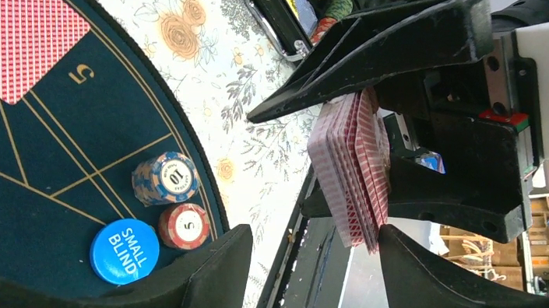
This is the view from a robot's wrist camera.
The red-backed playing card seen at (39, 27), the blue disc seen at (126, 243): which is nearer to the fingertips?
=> The blue disc.
